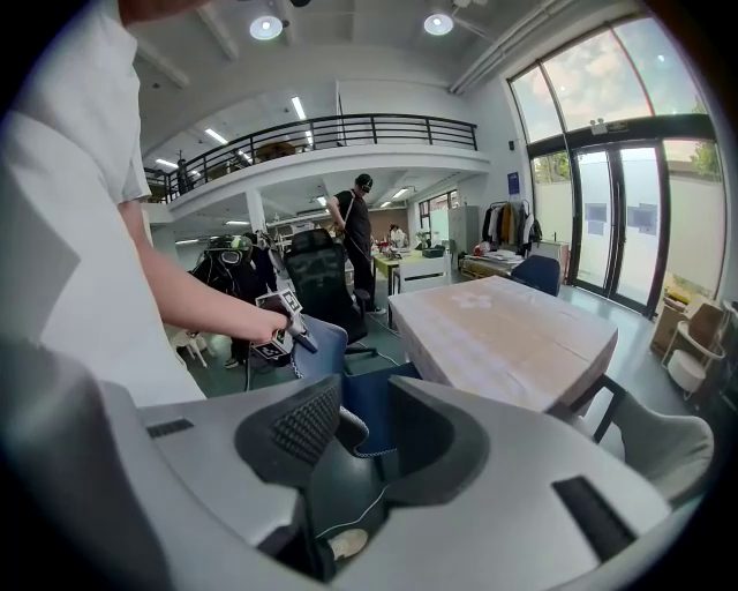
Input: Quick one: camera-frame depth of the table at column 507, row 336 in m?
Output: 0.42
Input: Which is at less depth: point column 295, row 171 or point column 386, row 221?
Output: point column 295, row 171
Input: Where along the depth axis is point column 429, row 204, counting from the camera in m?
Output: 5.19
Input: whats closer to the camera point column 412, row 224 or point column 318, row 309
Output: point column 318, row 309
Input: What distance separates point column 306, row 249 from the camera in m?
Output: 1.38
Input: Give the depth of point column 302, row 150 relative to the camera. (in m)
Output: 3.11
